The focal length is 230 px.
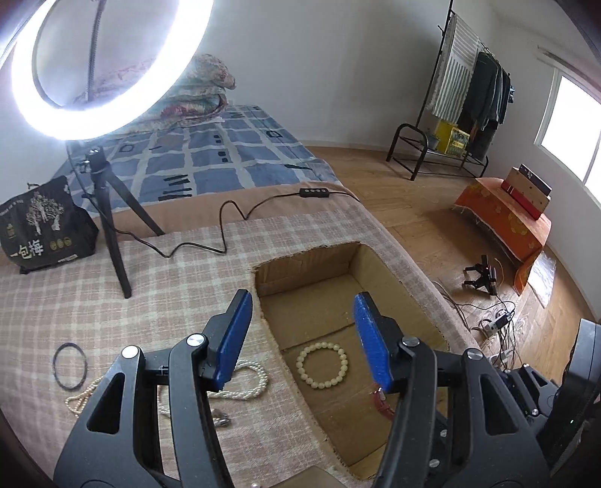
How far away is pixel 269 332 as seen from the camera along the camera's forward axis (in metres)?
0.199

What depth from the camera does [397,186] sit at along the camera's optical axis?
144.4 cm

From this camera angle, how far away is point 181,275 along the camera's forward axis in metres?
0.296

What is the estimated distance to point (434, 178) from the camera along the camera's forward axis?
1.761 m

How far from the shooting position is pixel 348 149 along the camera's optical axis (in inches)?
70.02

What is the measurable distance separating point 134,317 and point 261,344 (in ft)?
0.564

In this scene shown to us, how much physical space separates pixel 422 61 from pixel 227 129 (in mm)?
1834

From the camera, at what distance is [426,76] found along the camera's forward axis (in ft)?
4.946

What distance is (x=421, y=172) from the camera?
1732 millimetres

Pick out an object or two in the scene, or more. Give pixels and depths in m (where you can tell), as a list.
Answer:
- black bag (41, 226)
- tripod (109, 222): 0.221 m

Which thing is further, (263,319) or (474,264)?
(474,264)

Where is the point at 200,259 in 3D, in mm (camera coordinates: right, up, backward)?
(-152, -35, -326)

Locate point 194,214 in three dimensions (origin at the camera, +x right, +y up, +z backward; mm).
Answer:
(-197, 40, -395)

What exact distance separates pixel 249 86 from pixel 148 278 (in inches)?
53.95

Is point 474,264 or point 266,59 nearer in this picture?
point 474,264

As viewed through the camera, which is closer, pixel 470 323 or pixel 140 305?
pixel 140 305

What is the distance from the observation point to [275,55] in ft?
3.638

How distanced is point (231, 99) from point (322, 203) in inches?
46.45
